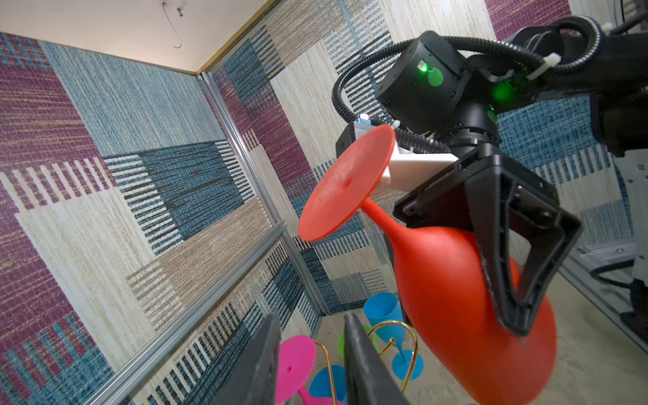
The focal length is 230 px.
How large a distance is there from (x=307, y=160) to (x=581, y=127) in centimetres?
70.0

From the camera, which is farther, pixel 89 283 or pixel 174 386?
pixel 174 386

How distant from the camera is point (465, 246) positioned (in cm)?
13.5

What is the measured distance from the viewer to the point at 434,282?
0.427 feet

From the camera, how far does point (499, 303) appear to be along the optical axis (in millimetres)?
119

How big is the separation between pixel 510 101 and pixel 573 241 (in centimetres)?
13.9

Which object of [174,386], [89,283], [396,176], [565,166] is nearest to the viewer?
[396,176]

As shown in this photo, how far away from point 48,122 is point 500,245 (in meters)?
0.640

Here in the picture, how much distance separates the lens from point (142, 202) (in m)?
0.492

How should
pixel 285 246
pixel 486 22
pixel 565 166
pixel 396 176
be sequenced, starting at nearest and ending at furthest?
pixel 396 176, pixel 486 22, pixel 565 166, pixel 285 246

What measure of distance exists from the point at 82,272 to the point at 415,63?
551 millimetres

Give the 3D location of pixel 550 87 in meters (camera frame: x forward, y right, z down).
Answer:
(0.204, 0.216, -0.091)

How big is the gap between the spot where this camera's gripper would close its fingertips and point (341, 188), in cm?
6.6

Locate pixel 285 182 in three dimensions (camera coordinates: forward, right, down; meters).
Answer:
(0.829, -0.095, -0.047)

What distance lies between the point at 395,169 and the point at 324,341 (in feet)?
2.486

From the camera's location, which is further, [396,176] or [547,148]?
[547,148]

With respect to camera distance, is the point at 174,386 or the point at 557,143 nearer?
the point at 174,386

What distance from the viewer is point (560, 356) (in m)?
0.434

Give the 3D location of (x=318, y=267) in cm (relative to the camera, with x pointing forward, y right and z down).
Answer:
(89.7, 2.8, 26.4)

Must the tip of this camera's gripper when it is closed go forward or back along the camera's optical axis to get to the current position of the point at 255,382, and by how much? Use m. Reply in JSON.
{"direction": "back", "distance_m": 0.033}

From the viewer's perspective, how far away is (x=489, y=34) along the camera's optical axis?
0.541 m

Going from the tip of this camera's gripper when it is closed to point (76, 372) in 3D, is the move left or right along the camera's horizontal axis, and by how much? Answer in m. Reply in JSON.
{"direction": "left", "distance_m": 0.349}

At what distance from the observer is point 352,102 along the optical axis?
26.56 inches

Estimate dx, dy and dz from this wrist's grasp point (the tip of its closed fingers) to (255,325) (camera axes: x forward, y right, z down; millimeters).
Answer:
(560, -160, 298)

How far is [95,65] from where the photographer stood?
0.492 meters

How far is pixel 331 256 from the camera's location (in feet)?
2.833

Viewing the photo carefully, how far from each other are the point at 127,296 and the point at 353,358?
510mm
